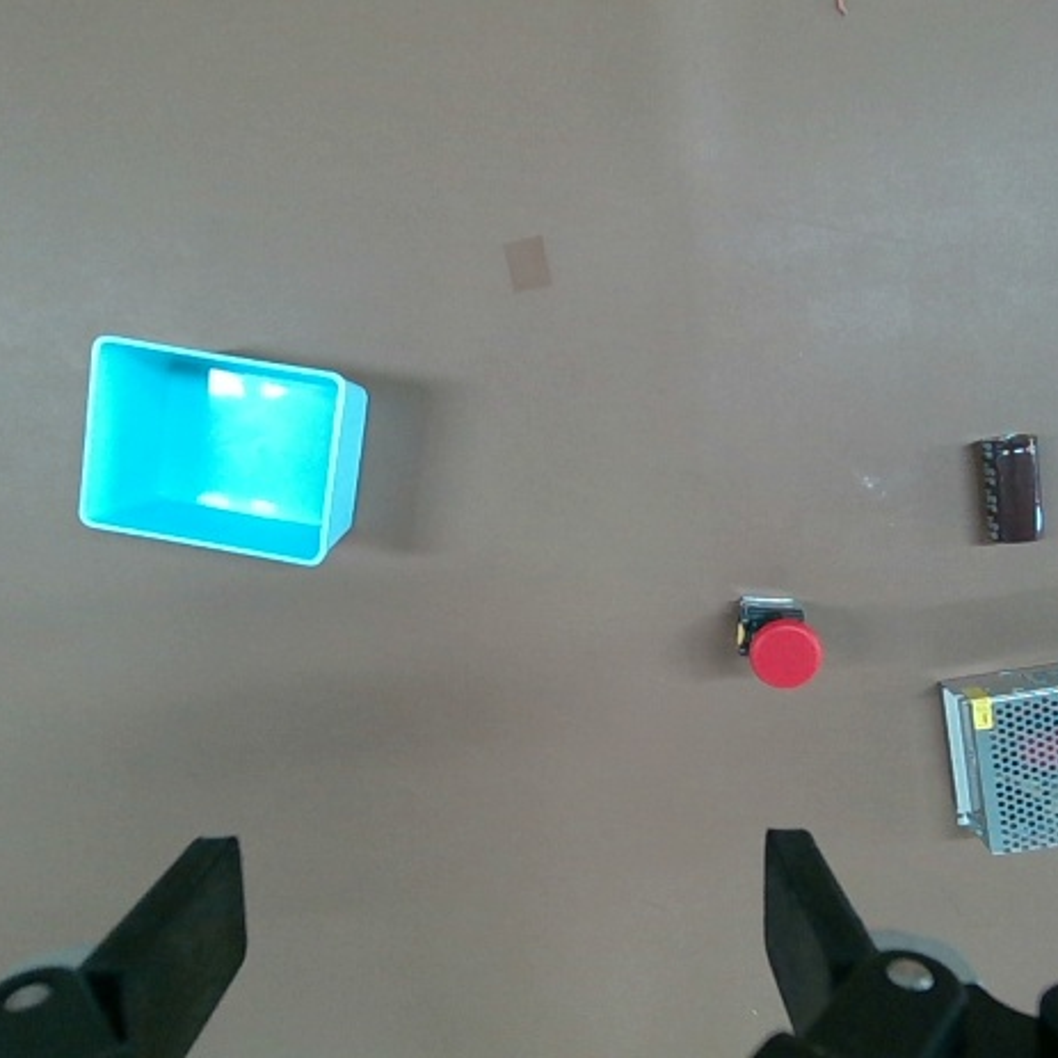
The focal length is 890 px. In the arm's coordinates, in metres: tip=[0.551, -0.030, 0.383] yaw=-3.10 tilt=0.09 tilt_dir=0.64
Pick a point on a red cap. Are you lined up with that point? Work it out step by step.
Red cap: pixel (789, 652)
Where the gripper would land: (597, 530)
Offset right in the image: about 0.106 m
Offset up in the image: about -0.056 m
Image right, in the arm's axes = (cos(yaw), sin(yaw)) = (cos(-3.10), sin(-3.10)) = (-0.999, -0.042)
Image up, in the arm's axes = (-sin(yaw), cos(yaw)) = (0.042, -0.999)
Move = offset right * image right + offset up * image up = 0.106 * (-0.999, -0.042) + (-0.056) * (0.042, -0.999) = (-0.108, 0.051) m
New position = tip + move = (0.551, -0.030) + (-0.108, 0.051) = (0.443, 0.021) m
Distance to move = sqrt((-0.108)^2 + 0.051^2) = 0.119 m
Lined up (within 0.02 m)? 0.119 >= 0.02, so no
